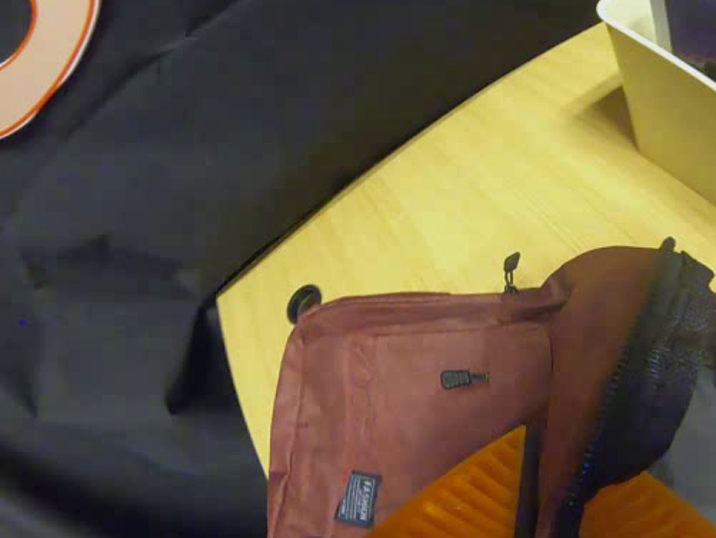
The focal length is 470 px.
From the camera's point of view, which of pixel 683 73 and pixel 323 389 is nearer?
pixel 683 73

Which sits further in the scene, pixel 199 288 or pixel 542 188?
pixel 199 288

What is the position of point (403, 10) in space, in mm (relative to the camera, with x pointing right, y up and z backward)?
(21, 289, -392)

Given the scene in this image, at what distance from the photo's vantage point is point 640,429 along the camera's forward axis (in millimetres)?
100

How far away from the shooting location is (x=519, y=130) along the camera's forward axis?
0.489 meters

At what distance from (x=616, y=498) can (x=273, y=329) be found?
0.511 metres

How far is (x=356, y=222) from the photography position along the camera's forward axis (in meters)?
0.569

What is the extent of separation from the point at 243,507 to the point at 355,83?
61.1 centimetres

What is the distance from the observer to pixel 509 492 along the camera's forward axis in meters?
0.097

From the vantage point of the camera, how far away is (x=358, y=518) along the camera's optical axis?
286 mm

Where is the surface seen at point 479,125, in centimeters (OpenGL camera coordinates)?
(14.2, 20.5, -53.0)

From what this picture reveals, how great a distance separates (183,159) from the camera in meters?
0.467

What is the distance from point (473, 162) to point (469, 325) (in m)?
0.275

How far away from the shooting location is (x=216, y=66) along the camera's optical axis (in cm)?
38.8

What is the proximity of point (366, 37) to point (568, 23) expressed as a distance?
28.2 cm

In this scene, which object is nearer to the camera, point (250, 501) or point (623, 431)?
point (623, 431)

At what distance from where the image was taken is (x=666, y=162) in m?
0.342

